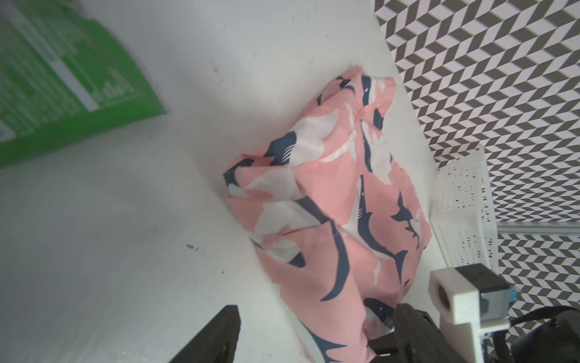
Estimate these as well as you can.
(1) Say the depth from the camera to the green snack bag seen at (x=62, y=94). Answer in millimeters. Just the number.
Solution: 86
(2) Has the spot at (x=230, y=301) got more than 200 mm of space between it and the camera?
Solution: no
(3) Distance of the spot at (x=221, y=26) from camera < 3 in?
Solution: no
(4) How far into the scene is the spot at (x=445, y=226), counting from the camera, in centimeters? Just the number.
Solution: 47.2
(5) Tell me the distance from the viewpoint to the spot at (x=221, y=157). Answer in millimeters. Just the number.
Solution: 163
